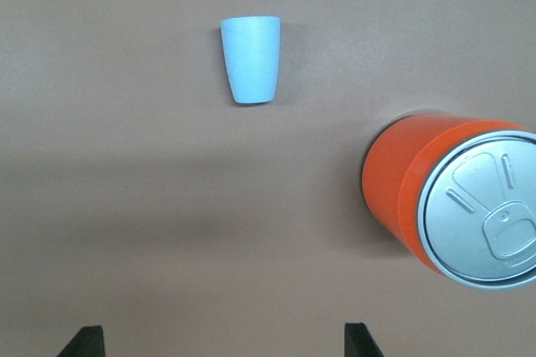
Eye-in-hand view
Q: If this image is rotated 90 degrees clockwise, would the can located at <470, 201> end up above or below the gripper?
1: below 2: above
A: 1
Q: Suppose a pointer is wrongly resting on the can located at <470, 201> instead of the cup located at <252, 59>. To fix it, should it slide right or left in the picture?
1: right 2: left
A: 2
